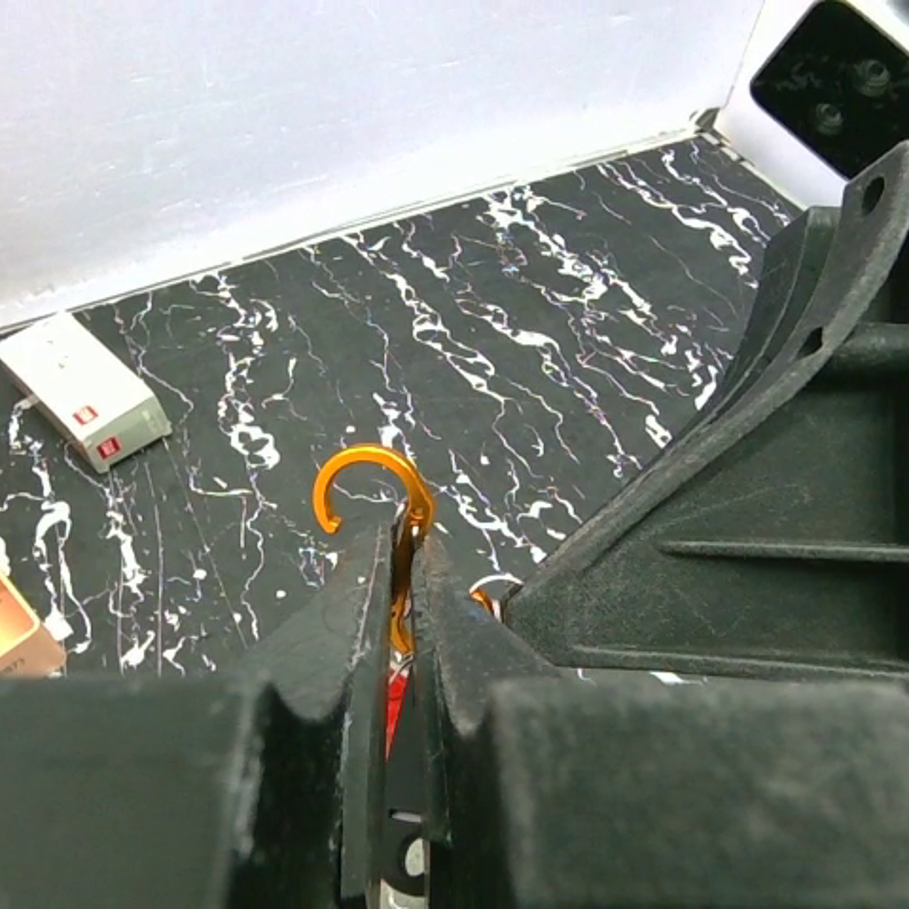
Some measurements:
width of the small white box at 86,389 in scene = 5.6 centimeters.
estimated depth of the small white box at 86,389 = 46.1 centimeters.
